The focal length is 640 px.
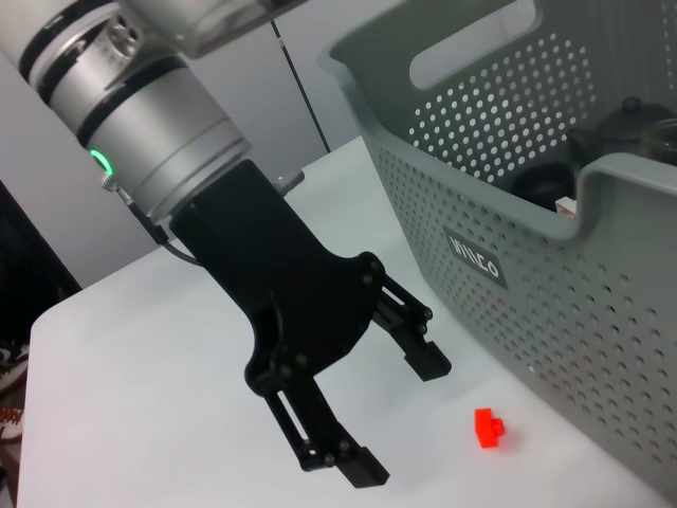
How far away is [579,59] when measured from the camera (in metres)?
0.51

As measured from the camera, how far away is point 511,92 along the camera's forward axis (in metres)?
0.50

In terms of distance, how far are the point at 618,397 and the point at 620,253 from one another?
0.09 meters

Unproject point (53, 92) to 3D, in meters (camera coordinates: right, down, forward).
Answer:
(-0.122, -0.070, 0.272)

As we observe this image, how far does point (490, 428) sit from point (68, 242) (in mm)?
664

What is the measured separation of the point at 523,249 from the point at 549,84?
0.28 meters

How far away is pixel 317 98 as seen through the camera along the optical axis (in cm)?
89.5

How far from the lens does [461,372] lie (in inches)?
16.46

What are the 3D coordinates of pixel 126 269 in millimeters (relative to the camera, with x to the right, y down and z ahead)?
(-257, 13, 757)

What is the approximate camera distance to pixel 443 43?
869 mm

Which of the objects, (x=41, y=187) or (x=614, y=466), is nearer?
(x=614, y=466)

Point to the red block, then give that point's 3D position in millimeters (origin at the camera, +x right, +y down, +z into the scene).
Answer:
(488, 427), at (80, 95, 361)

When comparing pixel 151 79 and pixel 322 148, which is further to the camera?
pixel 322 148

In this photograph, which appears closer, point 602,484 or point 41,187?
point 602,484

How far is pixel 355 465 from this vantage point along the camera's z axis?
311 mm

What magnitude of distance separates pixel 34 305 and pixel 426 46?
6.766ft

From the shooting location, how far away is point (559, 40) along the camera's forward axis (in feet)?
1.64

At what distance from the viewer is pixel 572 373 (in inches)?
12.00
